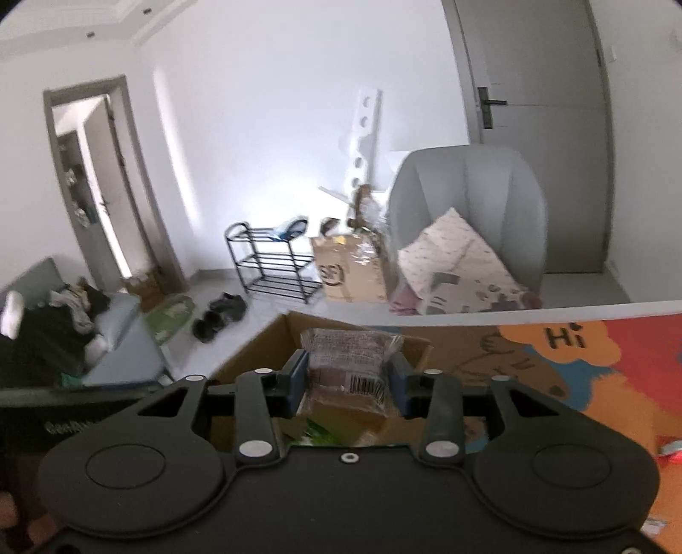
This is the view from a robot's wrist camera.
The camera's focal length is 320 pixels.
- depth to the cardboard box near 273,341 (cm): 30
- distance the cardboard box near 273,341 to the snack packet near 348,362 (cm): 19
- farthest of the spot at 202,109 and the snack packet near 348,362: spot at 202,109
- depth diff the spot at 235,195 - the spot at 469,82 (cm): 81
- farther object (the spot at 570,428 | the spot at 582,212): spot at 582,212
